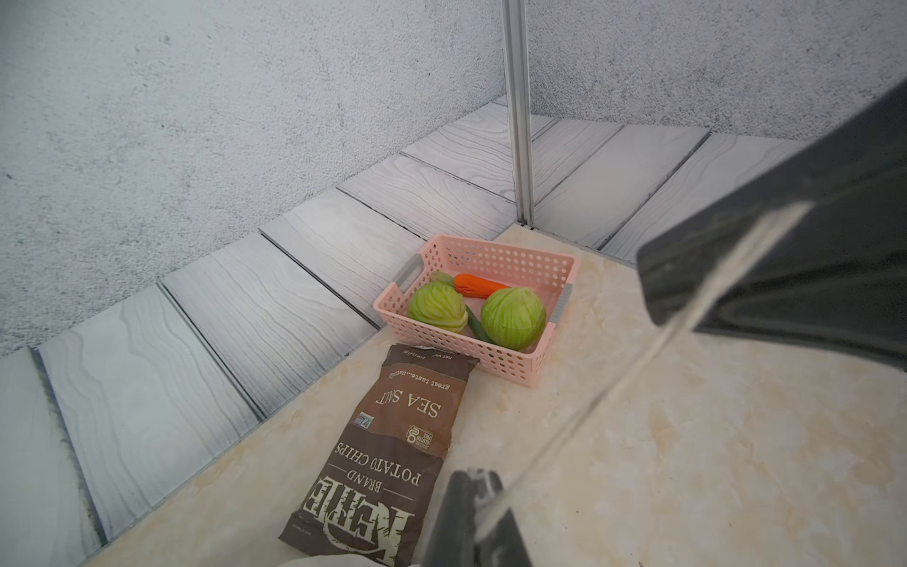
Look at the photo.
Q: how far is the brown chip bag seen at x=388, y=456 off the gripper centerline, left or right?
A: Left: 3.6 inches
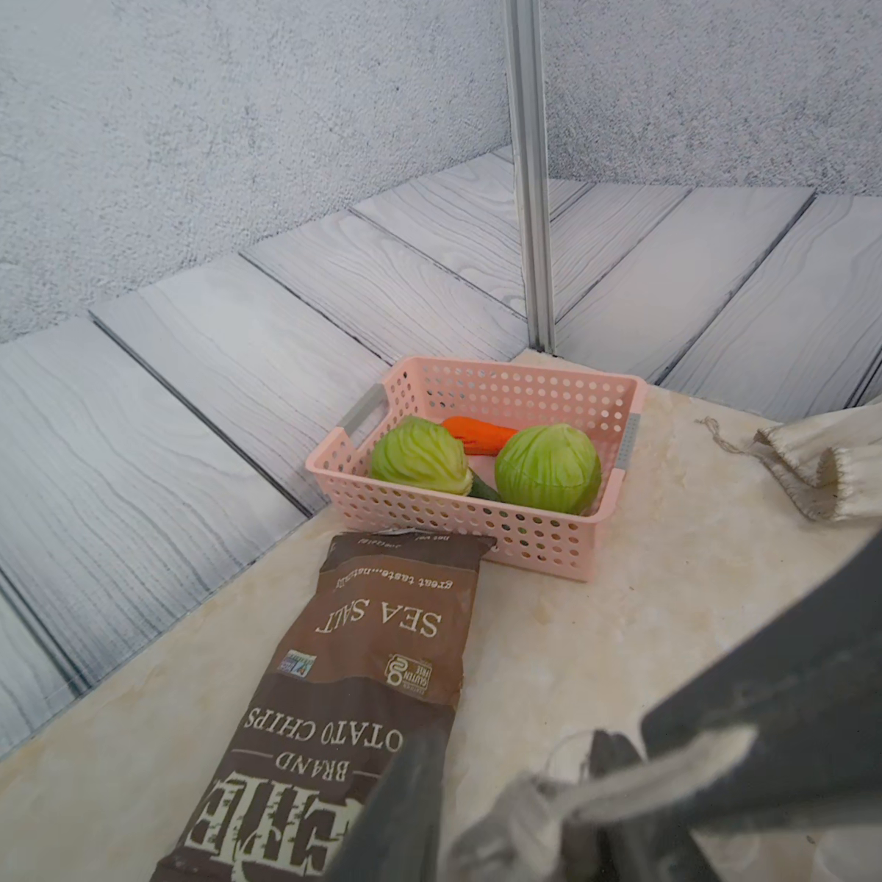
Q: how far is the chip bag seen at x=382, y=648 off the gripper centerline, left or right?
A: Left: 3.2 inches
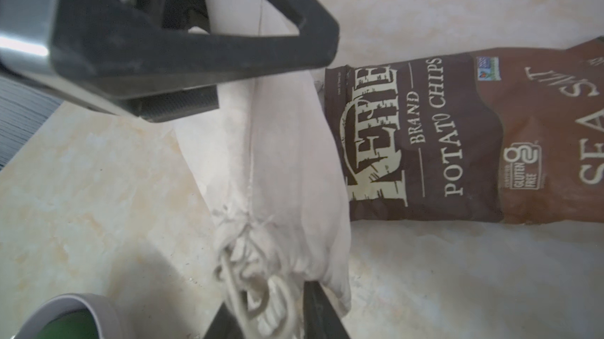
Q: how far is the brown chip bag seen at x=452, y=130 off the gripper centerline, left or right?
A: Right: 5.4 inches
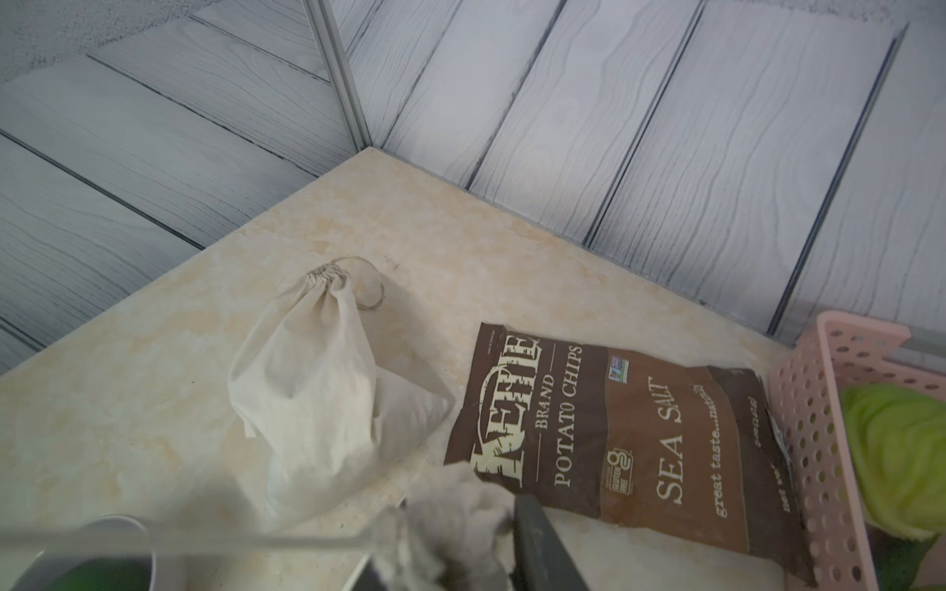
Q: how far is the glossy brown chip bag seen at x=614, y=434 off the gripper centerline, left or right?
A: Right: 4.7 inches
